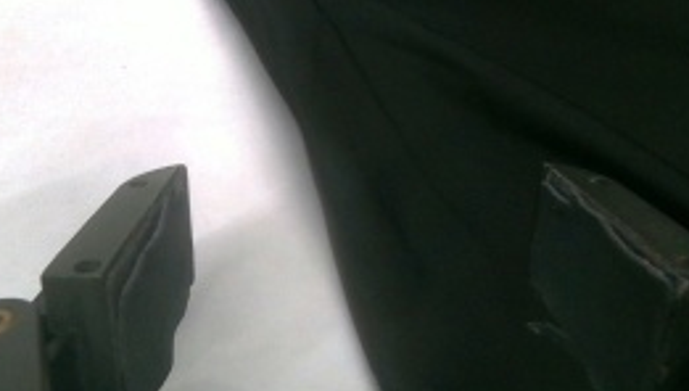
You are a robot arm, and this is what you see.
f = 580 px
From the viewpoint of this shot, is the shorts at (595, 25) under 0.1 m away?
no
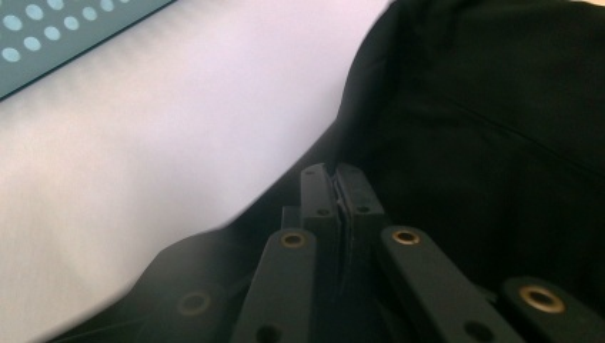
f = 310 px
From the viewpoint of this shot, is the black cloth at (487, 107) under 0.1 m away?
no
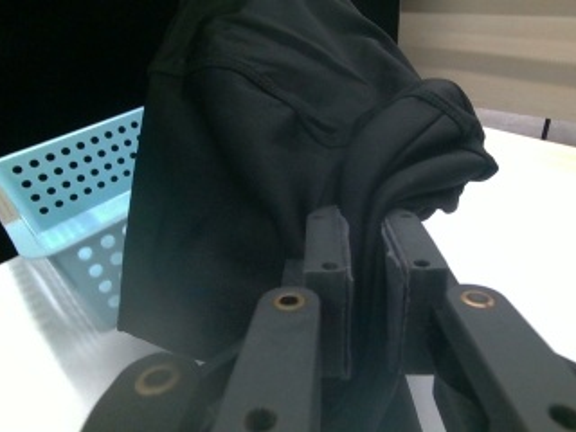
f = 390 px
From the viewpoint of this shot, is the perforated blue basket at (58, 180) under 0.9 m away?
yes
